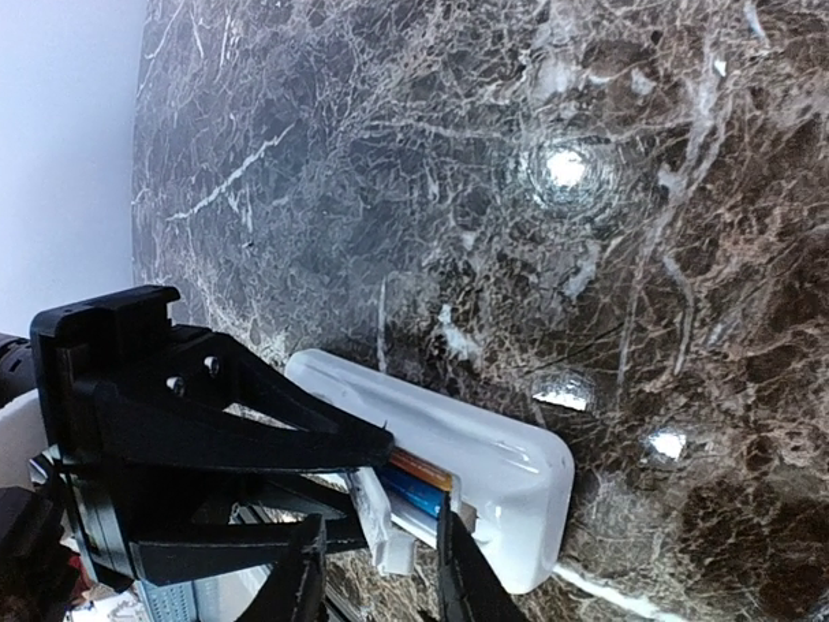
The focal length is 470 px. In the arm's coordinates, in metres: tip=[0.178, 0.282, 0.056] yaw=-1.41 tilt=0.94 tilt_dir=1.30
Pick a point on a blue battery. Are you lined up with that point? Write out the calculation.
Blue battery: pixel (424, 495)
Going straight down, the gripper lands at: (467, 491)
Gap right in the picture ≈ -0.012 m
Gap up in the picture ≈ -0.005 m
Picture right, in the arm's axes = (cos(yaw), sin(yaw)) = (cos(-1.41), sin(-1.41)) = (0.160, -0.987)
Picture up, in the arm's axes = (-sin(yaw), cos(yaw)) = (0.987, 0.160)
Move = gap right * picture right + gap up * picture up = -0.012 * (0.160, -0.987) + (-0.005) * (0.987, 0.160) = (-0.007, 0.011) m
New position = tip + move = (0.178, 0.282) + (-0.007, 0.011) = (0.171, 0.293) m
Distance to move = sqrt((-0.007)^2 + 0.011^2) = 0.013 m
Lined up (within 0.02 m)? 0.013 < 0.02, so yes
